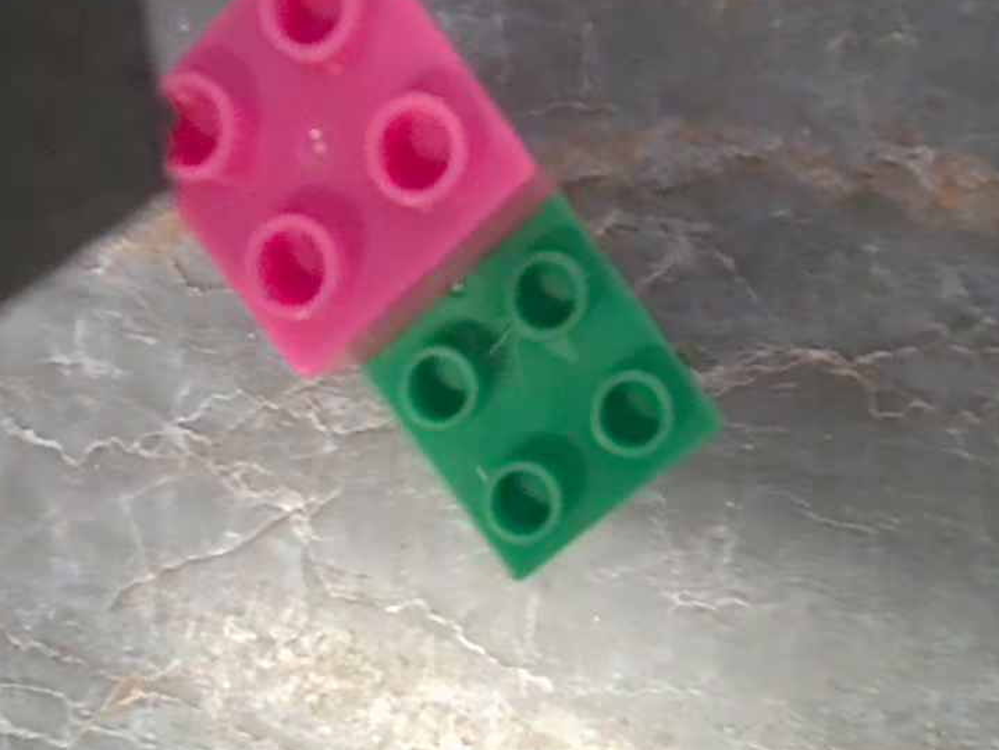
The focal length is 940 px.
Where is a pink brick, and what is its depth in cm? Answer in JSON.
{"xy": [344, 153], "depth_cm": 9.1}
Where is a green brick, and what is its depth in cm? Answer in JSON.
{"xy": [539, 391], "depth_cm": 11.0}
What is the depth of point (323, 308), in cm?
9.3
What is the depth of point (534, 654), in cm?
17.7
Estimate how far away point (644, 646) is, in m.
0.174
